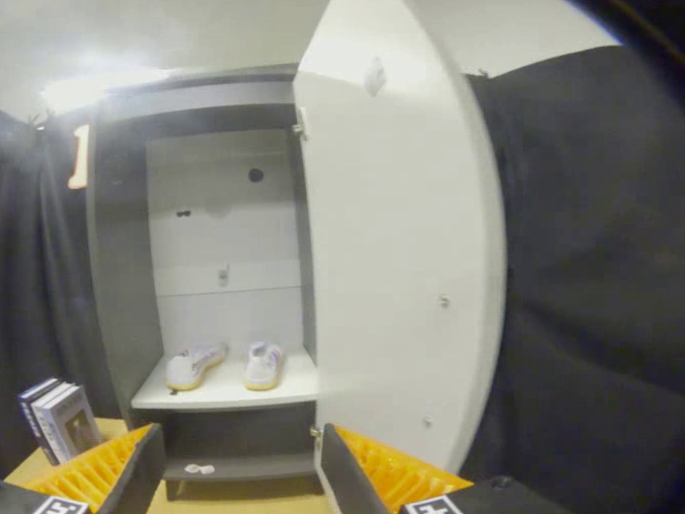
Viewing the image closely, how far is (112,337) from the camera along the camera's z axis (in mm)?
411

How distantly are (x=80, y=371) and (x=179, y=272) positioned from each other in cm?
55.7

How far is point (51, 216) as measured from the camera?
0.738m

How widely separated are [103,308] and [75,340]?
1.958 feet

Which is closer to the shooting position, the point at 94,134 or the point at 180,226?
the point at 94,134

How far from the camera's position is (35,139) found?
0.725 metres

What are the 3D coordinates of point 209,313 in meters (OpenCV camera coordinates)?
(-0.312, 0.152, 0.727)

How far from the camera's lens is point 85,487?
5.4 centimetres

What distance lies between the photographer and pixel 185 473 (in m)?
0.438

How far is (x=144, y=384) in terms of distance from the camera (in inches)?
19.51

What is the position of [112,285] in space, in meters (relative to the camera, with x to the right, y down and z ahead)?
(-0.368, 0.044, 0.444)

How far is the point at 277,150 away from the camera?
2.592 feet

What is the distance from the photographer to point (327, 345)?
474 millimetres

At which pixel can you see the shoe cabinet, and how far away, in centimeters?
(126,254), 51.7 centimeters

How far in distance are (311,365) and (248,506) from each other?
384 millimetres

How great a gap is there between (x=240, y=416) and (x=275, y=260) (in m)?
0.446

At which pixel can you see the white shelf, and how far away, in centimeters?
(227,394), 48.8 centimeters

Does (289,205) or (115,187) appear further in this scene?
(289,205)

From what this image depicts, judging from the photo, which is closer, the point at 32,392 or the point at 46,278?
the point at 32,392
